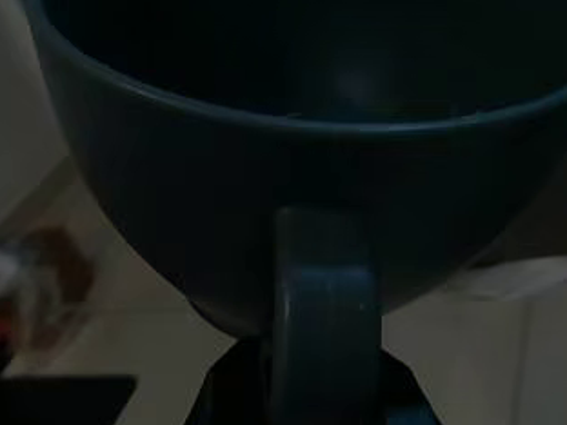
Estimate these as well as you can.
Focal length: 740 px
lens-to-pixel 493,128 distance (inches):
4
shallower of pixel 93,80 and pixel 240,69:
pixel 93,80
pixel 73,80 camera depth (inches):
4
